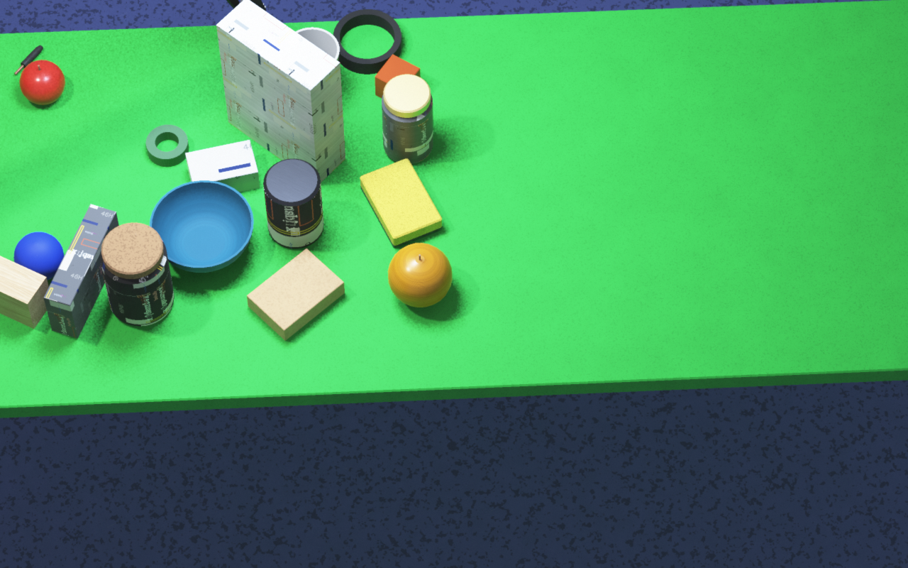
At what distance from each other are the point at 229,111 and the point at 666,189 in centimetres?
59.7

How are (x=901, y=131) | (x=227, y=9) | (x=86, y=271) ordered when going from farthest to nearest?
1. (x=227, y=9)
2. (x=901, y=131)
3. (x=86, y=271)

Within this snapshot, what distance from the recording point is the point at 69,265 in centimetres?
331.4

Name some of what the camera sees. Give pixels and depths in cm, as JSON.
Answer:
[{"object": "sponge", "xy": [401, 203], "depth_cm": 343.2}, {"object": "jar", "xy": [407, 118], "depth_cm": 340.7}]

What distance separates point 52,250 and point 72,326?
0.347 feet

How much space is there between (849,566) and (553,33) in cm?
95.6

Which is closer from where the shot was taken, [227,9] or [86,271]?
[86,271]

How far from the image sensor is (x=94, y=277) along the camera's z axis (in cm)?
334.8

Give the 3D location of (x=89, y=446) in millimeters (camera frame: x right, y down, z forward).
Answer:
(-567, 253, 4037)

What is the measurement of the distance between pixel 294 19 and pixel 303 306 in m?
1.226

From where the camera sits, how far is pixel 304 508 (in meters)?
3.982

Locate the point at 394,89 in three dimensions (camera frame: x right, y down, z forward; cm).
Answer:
(-7.8, -25.4, 341.1)

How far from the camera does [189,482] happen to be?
4.005 meters

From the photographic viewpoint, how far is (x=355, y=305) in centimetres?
338.1

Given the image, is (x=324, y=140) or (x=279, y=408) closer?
(x=324, y=140)

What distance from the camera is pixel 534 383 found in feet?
10.896

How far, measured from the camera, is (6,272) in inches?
131.21

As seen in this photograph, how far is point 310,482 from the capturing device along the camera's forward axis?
4006 millimetres
